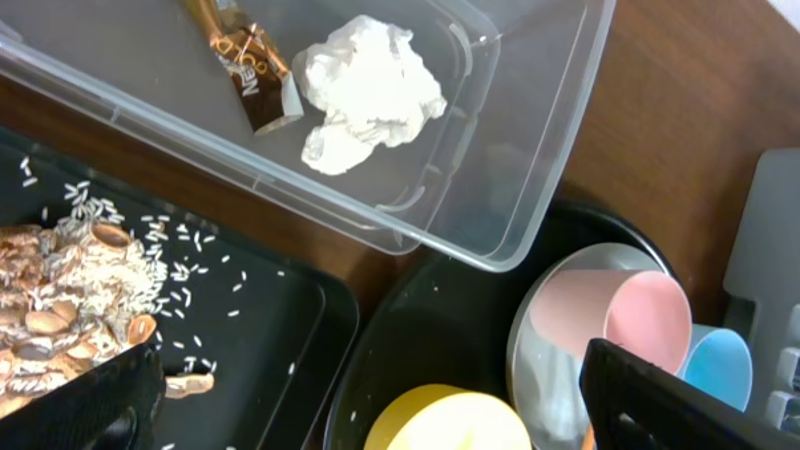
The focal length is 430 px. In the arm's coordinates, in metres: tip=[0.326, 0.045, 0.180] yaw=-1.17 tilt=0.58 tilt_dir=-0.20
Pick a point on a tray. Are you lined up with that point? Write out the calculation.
Tray: pixel (275, 345)
Where the gripper would land: (267, 267)
Gap right in the picture ≈ 0.005 m
Gap up in the picture ≈ -0.051 m
Picture right, in the arm's axes = (cos(yaw), sin(yaw)) = (cos(-1.17), sin(-1.17)) = (0.390, -0.921)
Picture up, in the arm's axes = (-sin(yaw), cos(yaw)) = (0.921, 0.390)
Move = gap right × picture right + gap up × picture up = 0.005 × (0.390, -0.921) + (-0.051) × (0.921, 0.390) = (-0.045, -0.024) m
Target = tip + move = (0.326, 0.045) + (-0.045, -0.024) = (0.281, 0.021) m
Length of the move = √((-0.045)² + (-0.024)²) = 0.051 m
Lined up (within 0.02 m)? 0.051 ≥ 0.02, so no
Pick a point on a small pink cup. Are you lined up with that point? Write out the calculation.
Small pink cup: pixel (630, 319)
Where the gripper would land: (267, 267)
Gap right in the picture ≈ 0.241 m
Gap up in the picture ≈ -0.037 m
Picture right, in the arm's axes = (cos(yaw), sin(yaw)) = (cos(-1.17), sin(-1.17)) = (0.390, -0.921)
Picture up, in the arm's axes = (-sin(yaw), cos(yaw)) = (0.921, 0.390)
Move = gap right × picture right + gap up × picture up = 0.241 × (0.390, -0.921) + (-0.037) × (0.921, 0.390) = (0.060, -0.236) m
Target = tip + move = (0.326, 0.045) + (0.060, -0.236) = (0.386, -0.191) m
Length of the move = √(0.060² + (-0.236)²) = 0.244 m
Lined up (within 0.02 m)? 0.244 ≥ 0.02, so no
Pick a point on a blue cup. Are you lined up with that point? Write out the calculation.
Blue cup: pixel (715, 371)
Where the gripper would land: (267, 267)
Gap right in the picture ≈ 0.315 m
Gap up in the picture ≈ -0.078 m
Picture right, in the arm's axes = (cos(yaw), sin(yaw)) = (cos(-1.17), sin(-1.17)) = (0.390, -0.921)
Picture up, in the arm's axes = (-sin(yaw), cos(yaw)) = (0.921, 0.390)
Move = gap right × picture right + gap up × picture up = 0.315 × (0.390, -0.921) + (-0.078) × (0.921, 0.390) = (0.051, -0.321) m
Target = tip + move = (0.326, 0.045) + (0.051, -0.321) = (0.377, -0.276) m
Length of the move = √(0.051² + (-0.321)²) = 0.325 m
Lined up (within 0.02 m)? 0.325 ≥ 0.02, so no
